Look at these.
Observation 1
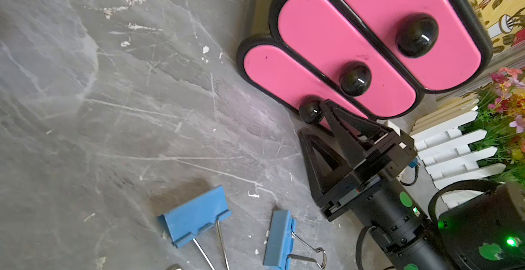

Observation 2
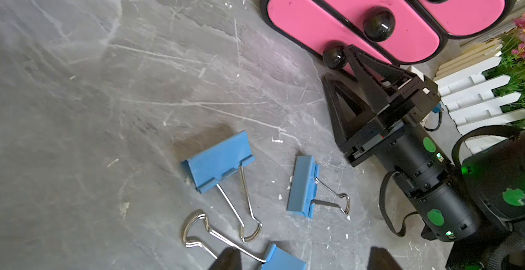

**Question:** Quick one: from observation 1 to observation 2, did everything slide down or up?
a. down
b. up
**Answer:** b. up

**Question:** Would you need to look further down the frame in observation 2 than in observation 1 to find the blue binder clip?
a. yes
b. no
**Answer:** b. no

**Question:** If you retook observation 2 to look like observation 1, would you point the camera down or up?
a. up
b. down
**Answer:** a. up

